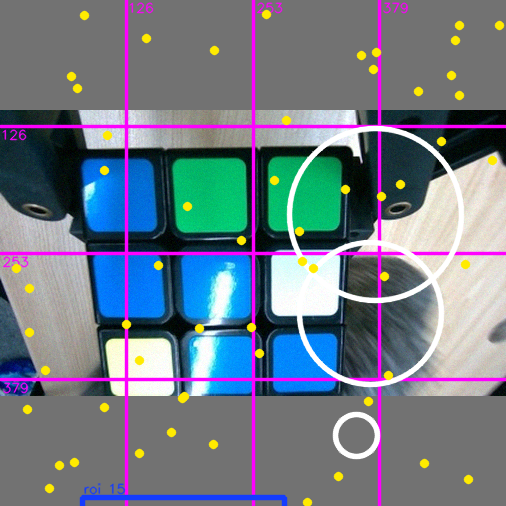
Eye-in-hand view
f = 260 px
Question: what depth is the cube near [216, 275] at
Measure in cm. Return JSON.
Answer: {"estimate_cm": 7.0}

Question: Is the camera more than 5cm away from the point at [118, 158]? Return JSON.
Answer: {"estimate": true}

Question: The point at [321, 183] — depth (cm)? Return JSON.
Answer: {"estimate_cm": 6.8}

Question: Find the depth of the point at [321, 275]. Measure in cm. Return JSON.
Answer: {"estimate_cm": 7.1}

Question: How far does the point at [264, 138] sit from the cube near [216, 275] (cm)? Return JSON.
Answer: {"estimate_cm": 11.6}

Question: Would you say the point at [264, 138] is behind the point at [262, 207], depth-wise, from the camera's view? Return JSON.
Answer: {"estimate": true}

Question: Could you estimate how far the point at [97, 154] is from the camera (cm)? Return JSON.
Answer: {"estimate_cm": 6.5}

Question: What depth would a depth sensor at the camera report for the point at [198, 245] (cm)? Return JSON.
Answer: {"estimate_cm": 6.9}

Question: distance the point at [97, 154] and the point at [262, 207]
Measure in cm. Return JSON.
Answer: {"estimate_cm": 4.4}

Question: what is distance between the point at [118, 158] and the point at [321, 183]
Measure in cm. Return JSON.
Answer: {"estimate_cm": 5.3}

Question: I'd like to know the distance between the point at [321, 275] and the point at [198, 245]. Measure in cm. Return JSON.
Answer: {"estimate_cm": 3.4}

